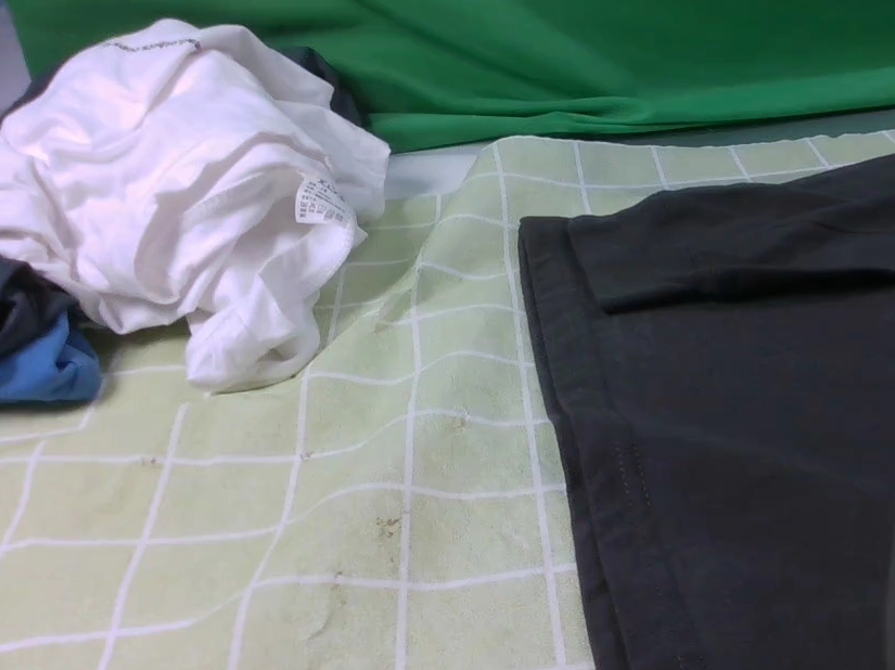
### Quick check: width of the white garment at (x=177, y=180), in m? Digits only.
0.168

### i need the depth for the white garment at (x=177, y=180)
Measure in m. Digits only.
0.433

### How distant is the blue garment at (x=51, y=373) from the white garment at (x=177, y=180), in m? Digits only.
0.097

